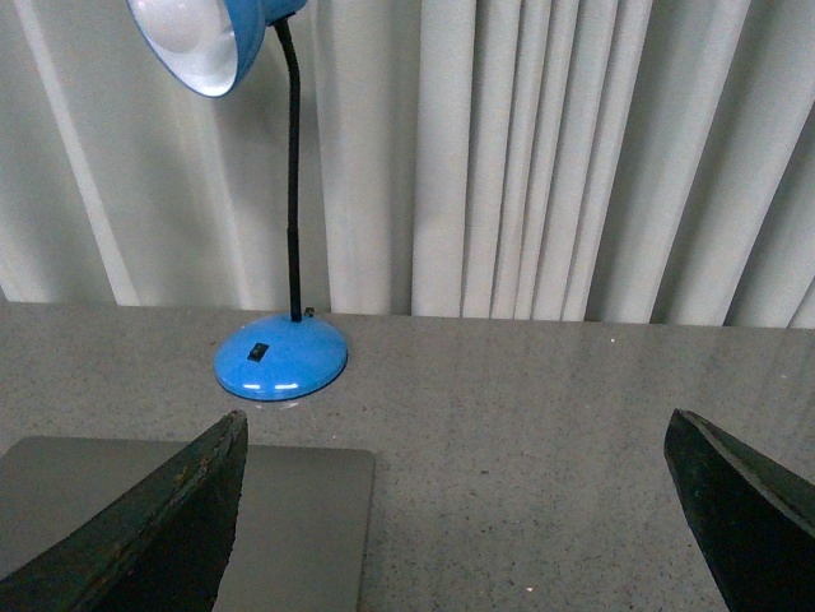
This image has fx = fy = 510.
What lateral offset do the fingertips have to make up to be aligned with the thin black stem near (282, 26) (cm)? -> left by 11 centimeters
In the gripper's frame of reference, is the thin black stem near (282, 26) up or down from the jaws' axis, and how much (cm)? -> up by 7 centimeters
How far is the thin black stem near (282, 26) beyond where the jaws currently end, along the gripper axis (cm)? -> 40 centimeters
